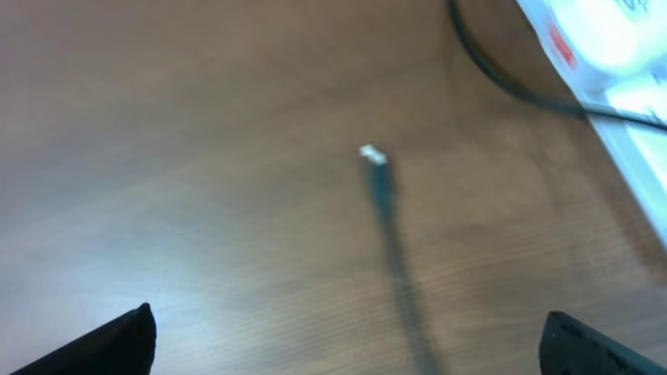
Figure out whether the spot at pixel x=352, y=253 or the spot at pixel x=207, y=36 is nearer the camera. the spot at pixel x=352, y=253
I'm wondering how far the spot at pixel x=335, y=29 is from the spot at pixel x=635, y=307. 0.219 m
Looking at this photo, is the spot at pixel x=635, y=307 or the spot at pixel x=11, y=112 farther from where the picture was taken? the spot at pixel x=11, y=112
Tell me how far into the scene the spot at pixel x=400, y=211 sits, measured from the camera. 0.215 m
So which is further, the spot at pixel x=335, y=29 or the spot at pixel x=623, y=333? the spot at pixel x=335, y=29
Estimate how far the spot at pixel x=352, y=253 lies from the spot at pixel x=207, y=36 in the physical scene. 0.172 m
